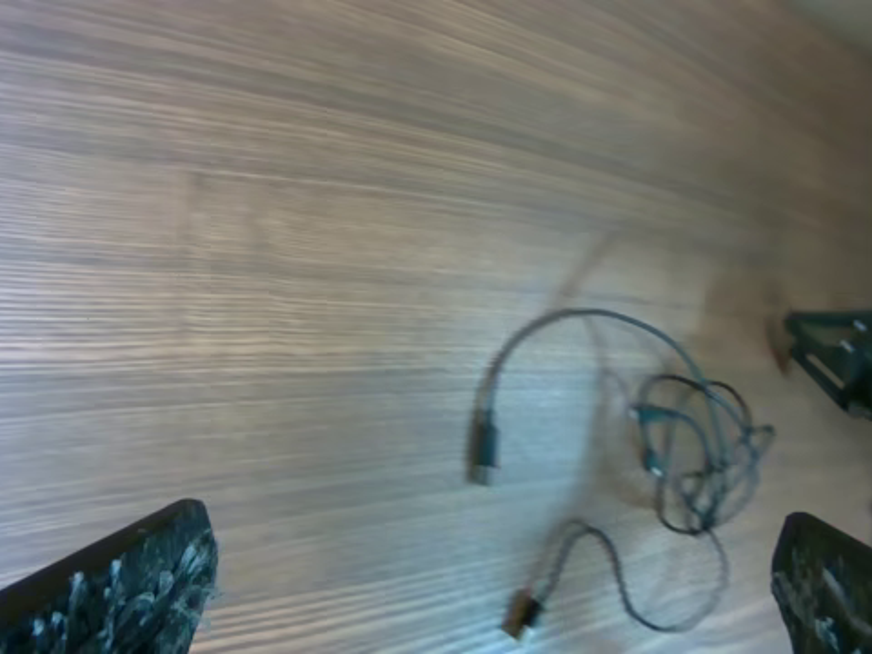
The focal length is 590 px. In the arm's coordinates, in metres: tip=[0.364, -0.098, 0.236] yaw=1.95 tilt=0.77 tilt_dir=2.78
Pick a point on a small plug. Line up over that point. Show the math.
Small plug: at (524, 614)
Spot straight below the gripper: (231, 424)
Offset right in the image ≈ 0.194 m
Offset up in the image ≈ -0.138 m
Image right, in the arm's axes = (cos(yaw), sin(yaw)) = (cos(1.95), sin(1.95)) = (-0.370, 0.929)
Image up, in the arm's axes = (-sin(yaw), cos(yaw)) = (-0.929, -0.370)
Move = offset right * image right + offset up * image up = 0.194 * (-0.370, 0.929) + (-0.138) * (-0.929, -0.370) = (0.056, 0.231) m
Goal = tip + move = (0.364, -0.098) + (0.056, 0.231) = (0.420, 0.133) m
Length of the move = sqrt(0.056^2 + 0.231^2) = 0.238 m
Already lined up (within 0.02 m)? 0.238 >= 0.02, so no
